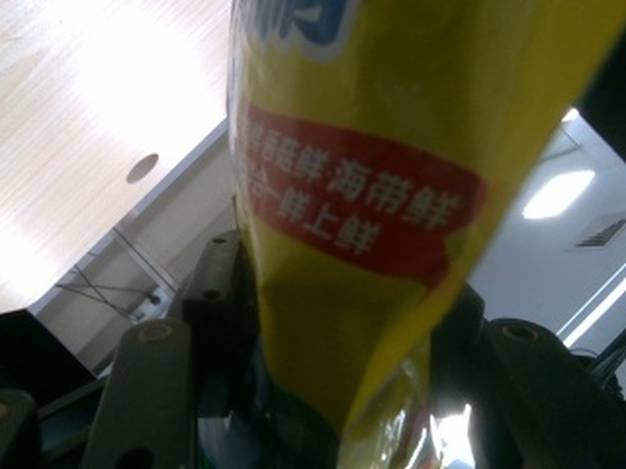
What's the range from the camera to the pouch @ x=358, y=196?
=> around 5.7 cm
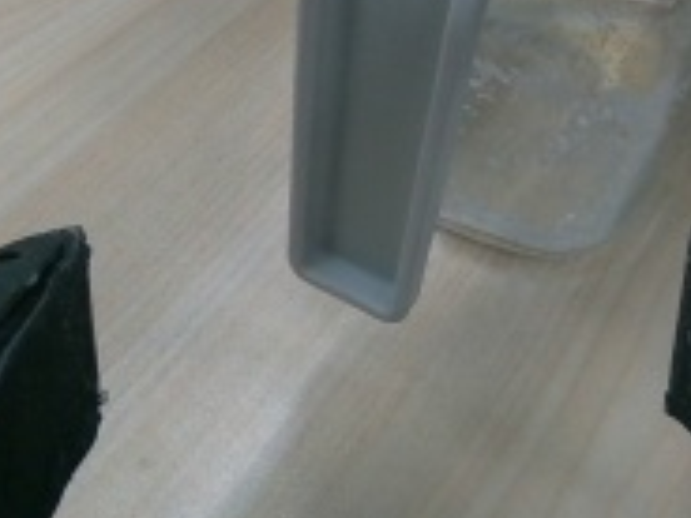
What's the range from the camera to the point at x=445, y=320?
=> around 16.0 cm
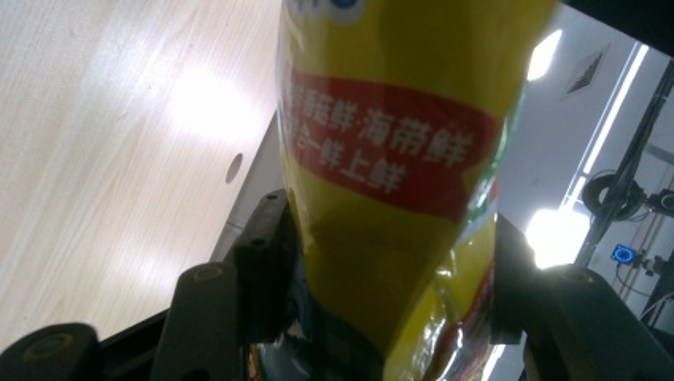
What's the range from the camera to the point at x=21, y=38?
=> around 14.9 cm
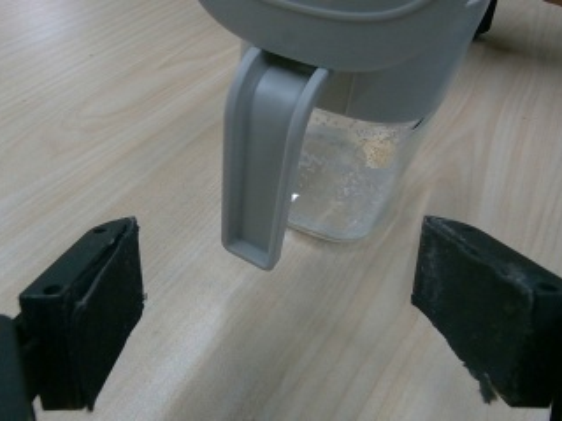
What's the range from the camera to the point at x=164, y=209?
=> around 17.9 cm
